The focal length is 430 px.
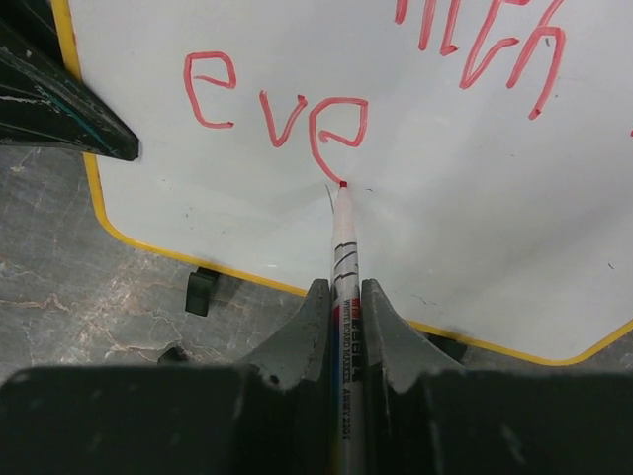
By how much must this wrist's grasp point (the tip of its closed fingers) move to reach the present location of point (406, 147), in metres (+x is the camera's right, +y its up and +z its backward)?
(0.025, 0.054, -0.023)

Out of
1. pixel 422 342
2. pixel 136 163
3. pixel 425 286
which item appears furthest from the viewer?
pixel 425 286

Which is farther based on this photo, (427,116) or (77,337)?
(77,337)

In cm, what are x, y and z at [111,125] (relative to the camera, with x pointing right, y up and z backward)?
(-8.6, 4.7, -18.7)

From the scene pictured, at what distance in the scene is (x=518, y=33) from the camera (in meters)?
0.133

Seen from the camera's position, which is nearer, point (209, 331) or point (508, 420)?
point (508, 420)

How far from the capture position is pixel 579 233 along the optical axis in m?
0.184

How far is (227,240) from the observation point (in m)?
0.237

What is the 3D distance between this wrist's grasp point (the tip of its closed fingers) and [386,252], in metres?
0.075

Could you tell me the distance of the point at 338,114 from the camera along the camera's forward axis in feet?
0.552

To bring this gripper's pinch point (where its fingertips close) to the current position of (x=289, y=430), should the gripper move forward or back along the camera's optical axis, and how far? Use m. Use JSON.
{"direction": "back", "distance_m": 0.107}

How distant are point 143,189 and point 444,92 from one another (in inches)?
5.95

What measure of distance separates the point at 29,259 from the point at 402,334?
262 mm

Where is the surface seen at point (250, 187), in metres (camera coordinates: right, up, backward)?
(-0.030, 0.024, -0.205)

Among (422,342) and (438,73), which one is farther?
(438,73)

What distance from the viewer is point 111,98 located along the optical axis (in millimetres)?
184

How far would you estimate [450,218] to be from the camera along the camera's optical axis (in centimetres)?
19.4

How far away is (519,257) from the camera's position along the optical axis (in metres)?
0.202

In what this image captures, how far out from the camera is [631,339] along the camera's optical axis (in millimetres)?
285

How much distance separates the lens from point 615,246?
0.185 metres

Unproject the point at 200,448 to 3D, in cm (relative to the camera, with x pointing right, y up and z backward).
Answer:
(-0.8, -1.5, -3.0)

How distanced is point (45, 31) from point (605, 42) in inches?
7.91

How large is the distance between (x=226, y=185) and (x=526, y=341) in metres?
0.194

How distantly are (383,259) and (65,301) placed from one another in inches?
7.65

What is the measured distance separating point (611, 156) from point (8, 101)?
235 millimetres

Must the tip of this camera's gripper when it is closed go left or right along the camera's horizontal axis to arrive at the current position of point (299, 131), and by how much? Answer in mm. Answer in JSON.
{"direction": "left", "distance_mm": 19}

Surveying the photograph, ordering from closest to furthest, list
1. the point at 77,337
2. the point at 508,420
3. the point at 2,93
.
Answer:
the point at 508,420 < the point at 2,93 < the point at 77,337
